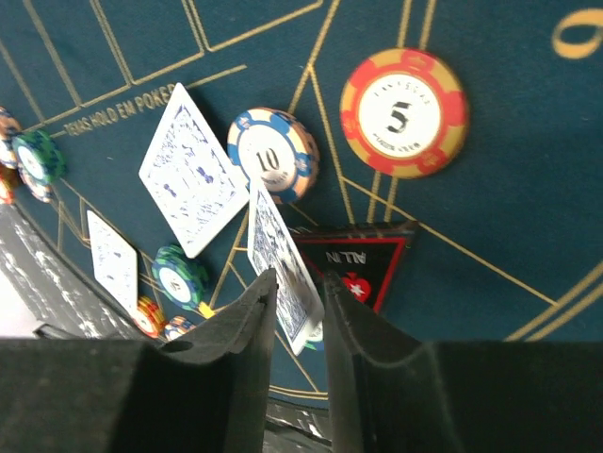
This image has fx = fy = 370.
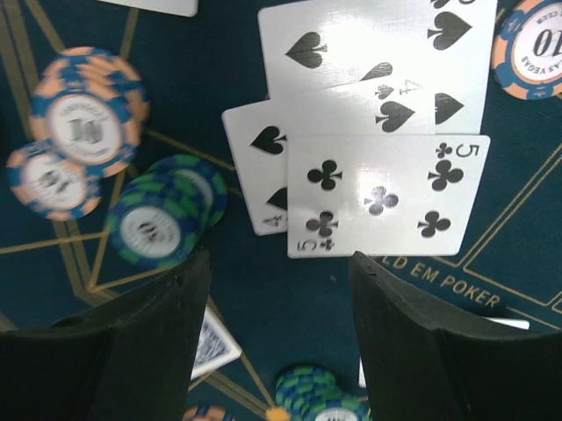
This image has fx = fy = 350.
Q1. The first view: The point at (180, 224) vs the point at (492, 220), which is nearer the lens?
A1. the point at (492, 220)

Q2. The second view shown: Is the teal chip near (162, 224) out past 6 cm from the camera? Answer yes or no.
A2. yes

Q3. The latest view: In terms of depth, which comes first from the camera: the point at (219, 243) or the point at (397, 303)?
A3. the point at (397, 303)

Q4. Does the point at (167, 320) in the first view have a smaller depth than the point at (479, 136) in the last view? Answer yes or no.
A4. no

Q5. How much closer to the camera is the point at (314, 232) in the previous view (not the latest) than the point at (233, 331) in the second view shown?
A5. 3.5 cm

